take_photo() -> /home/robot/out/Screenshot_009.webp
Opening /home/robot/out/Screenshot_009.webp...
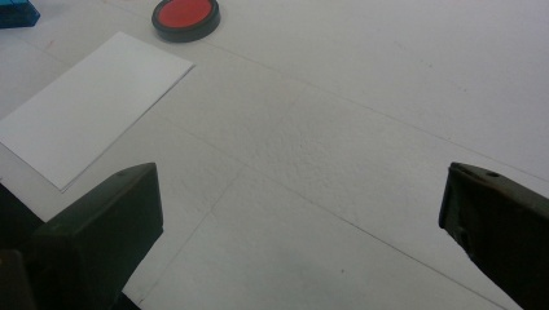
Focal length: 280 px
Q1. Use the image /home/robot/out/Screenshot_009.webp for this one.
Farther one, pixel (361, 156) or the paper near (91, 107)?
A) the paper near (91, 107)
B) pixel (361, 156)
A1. A

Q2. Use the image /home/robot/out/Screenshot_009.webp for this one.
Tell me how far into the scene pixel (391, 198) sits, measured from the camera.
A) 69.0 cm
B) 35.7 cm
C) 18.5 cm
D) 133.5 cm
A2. C

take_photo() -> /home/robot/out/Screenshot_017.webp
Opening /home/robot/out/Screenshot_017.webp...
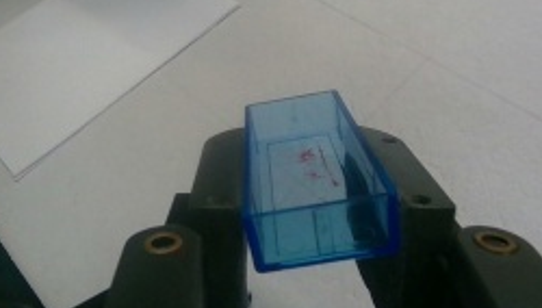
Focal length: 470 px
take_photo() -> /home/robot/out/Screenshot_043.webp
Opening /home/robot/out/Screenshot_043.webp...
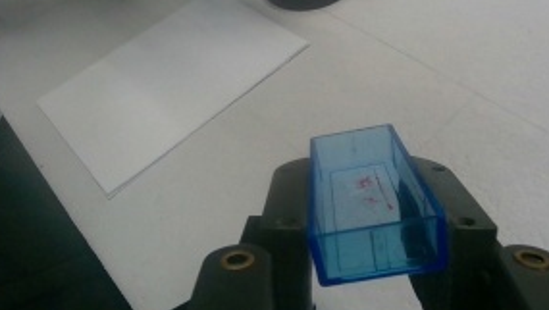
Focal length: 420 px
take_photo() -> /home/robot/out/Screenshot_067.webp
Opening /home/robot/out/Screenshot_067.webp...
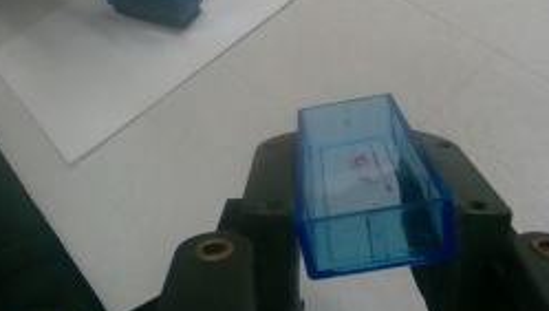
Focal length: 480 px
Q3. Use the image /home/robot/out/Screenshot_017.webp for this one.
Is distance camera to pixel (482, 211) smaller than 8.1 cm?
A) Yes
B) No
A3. B

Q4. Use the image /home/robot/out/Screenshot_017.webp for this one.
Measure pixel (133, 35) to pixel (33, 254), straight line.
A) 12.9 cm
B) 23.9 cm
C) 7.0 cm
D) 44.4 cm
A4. A

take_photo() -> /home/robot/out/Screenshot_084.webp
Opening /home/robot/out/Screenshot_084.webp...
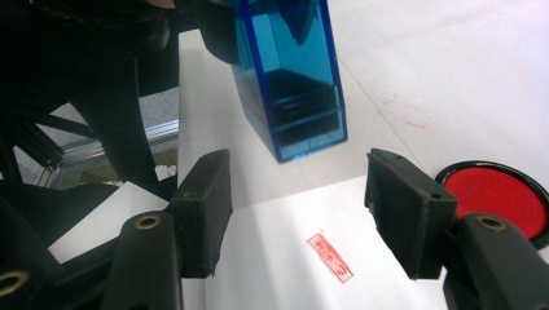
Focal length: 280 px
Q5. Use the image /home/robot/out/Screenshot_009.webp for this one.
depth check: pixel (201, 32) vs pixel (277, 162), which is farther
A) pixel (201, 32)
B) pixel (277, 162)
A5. A

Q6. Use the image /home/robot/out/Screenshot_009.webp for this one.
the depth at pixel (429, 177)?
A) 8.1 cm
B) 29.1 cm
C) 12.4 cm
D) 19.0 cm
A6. D

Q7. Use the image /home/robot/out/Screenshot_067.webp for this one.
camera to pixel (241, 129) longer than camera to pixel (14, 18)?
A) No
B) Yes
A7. A

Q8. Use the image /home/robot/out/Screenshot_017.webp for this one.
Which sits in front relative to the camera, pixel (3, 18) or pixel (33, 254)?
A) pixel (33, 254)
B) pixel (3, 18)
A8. A

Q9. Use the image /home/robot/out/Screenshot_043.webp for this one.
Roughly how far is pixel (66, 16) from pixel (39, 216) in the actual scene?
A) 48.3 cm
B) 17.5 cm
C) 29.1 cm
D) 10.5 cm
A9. B

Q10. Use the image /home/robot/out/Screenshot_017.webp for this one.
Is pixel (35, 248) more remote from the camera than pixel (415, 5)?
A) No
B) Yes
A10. A

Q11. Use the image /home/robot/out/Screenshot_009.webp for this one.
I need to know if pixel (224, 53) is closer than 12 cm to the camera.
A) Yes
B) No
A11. B

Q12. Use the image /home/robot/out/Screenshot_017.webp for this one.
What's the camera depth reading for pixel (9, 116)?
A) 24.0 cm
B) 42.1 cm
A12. A

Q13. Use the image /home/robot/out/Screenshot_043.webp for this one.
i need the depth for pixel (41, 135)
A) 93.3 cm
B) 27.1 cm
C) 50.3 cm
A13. B

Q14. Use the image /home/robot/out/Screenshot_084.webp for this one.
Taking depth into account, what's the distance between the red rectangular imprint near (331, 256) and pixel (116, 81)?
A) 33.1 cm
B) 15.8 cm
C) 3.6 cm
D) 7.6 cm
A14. A

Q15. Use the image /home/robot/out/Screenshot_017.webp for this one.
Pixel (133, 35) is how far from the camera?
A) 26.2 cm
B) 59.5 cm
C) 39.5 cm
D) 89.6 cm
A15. A

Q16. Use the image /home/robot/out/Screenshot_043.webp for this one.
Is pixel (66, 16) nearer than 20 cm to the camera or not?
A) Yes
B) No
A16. B

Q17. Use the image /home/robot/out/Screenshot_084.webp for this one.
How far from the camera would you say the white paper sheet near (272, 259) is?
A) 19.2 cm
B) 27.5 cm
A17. A

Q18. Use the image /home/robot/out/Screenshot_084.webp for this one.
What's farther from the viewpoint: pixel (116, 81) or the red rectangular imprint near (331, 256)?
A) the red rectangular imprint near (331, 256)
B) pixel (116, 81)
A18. B

